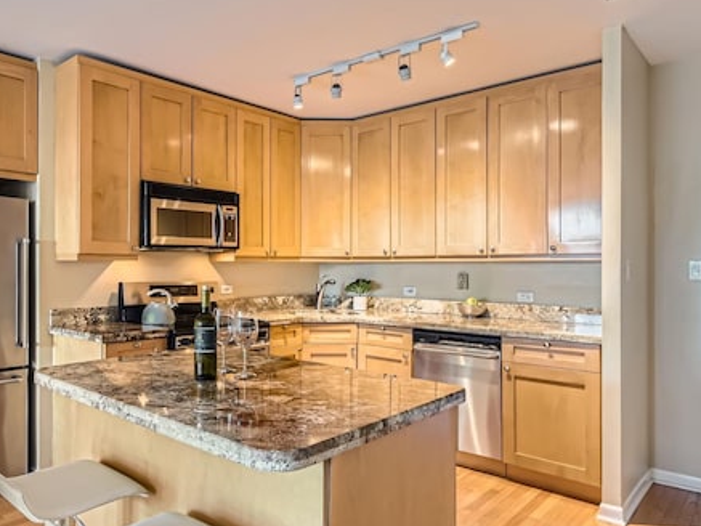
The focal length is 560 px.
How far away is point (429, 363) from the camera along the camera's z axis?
150 inches

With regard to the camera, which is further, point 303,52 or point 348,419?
point 303,52

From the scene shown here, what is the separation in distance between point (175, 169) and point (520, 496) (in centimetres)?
293

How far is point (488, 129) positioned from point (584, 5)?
1227 millimetres

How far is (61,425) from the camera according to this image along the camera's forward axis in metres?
2.03

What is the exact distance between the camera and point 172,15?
2678 mm

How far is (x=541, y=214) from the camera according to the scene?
146 inches

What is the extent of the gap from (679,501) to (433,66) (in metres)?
2.88

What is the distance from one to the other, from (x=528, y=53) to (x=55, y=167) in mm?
2909

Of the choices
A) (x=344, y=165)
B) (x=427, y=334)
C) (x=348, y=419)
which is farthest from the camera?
(x=344, y=165)

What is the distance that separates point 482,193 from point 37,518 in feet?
10.9

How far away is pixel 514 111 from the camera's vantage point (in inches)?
150

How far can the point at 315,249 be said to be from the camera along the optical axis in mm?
4641

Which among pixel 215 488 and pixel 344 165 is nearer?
pixel 215 488

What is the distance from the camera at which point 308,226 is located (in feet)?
15.2

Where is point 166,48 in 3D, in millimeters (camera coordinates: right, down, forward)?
(-1063, -1233, 3096)

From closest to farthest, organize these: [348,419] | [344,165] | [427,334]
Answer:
[348,419] < [427,334] < [344,165]

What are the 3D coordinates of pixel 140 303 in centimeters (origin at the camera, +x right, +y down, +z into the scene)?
(-144, 28, 370)

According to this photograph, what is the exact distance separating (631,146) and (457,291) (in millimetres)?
1657

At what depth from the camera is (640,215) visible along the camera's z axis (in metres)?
3.44

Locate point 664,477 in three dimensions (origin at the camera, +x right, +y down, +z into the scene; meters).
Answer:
(1.89, 1.30, 3.62)

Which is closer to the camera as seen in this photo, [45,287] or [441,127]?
[45,287]

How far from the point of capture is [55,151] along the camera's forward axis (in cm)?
326
